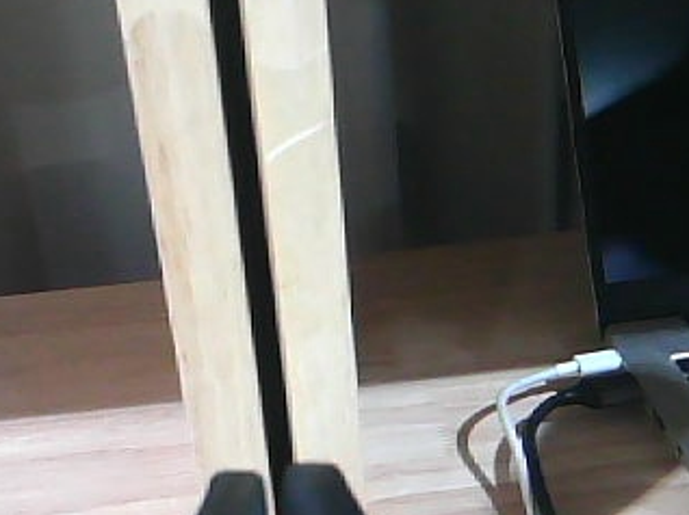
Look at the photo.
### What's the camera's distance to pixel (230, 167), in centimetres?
roughly 22.4 centimetres

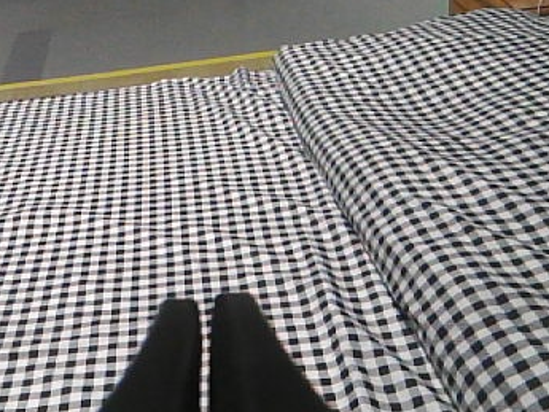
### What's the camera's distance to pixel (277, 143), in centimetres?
roughly 118.9 centimetres

